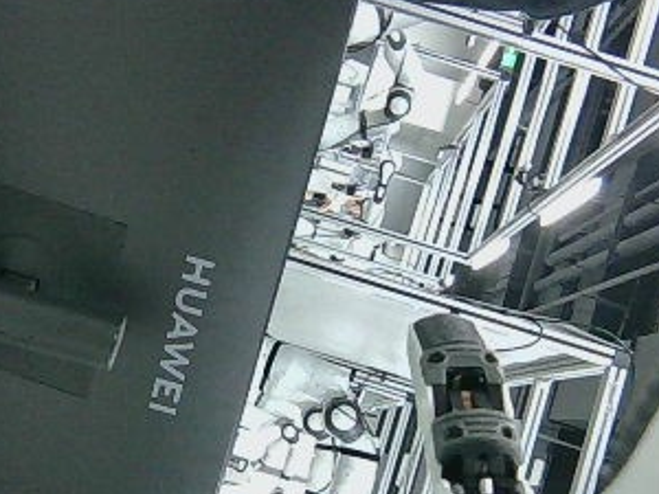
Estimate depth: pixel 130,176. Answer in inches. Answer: 25.0 in
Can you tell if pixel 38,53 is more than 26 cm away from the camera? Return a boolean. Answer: true
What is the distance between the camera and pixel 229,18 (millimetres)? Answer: 616 mm
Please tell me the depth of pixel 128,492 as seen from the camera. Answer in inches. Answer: 26.2 in
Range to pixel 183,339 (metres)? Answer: 0.645 m
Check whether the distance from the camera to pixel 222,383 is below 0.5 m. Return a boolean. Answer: false
